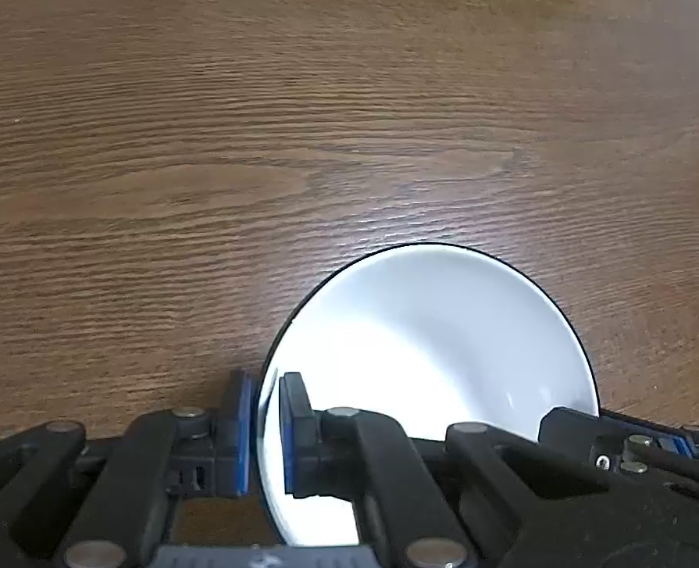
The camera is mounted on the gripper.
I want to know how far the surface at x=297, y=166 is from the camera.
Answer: I'd estimate 27.7 centimetres.
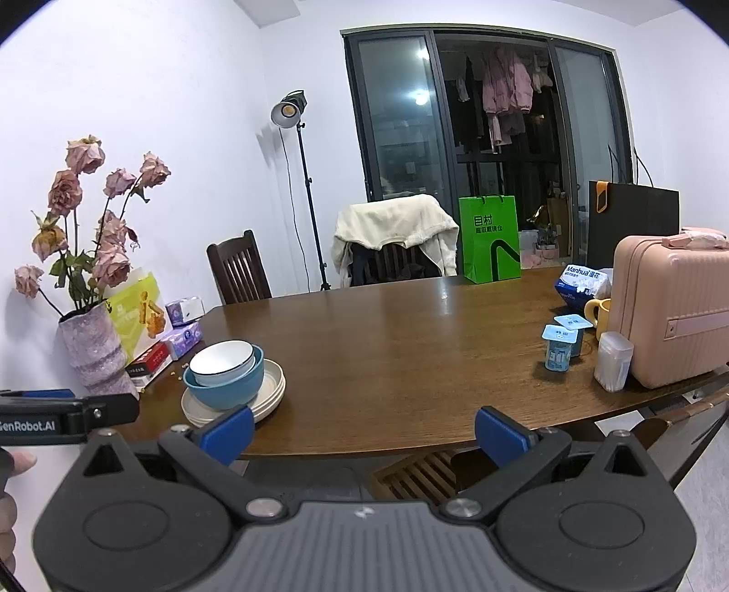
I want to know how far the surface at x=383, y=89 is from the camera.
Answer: I'd estimate 203.2 centimetres.
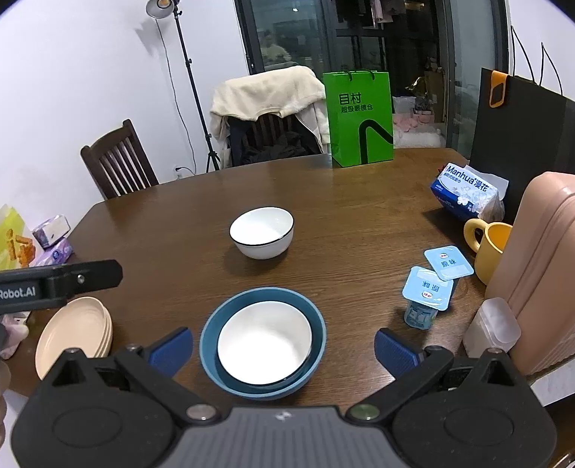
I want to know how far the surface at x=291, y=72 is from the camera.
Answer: I'd estimate 134.3 centimetres.
